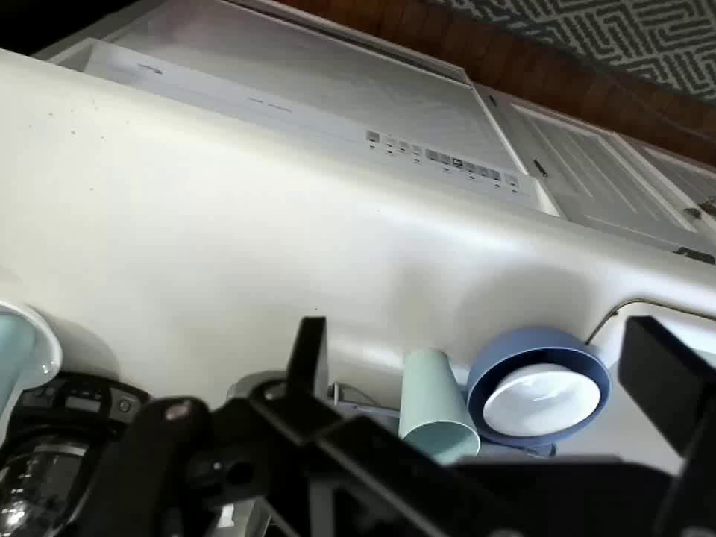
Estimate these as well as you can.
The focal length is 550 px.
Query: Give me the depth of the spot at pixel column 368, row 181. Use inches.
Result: 21.7 inches
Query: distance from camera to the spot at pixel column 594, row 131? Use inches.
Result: 53.9 inches
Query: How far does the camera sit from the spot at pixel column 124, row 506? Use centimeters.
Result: 8.5 centimeters
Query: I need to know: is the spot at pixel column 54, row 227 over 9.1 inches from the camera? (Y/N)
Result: Y
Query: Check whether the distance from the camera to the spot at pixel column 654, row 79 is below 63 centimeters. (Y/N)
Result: N
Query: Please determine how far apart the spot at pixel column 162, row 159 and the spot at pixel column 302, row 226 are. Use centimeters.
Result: 14.9 centimeters
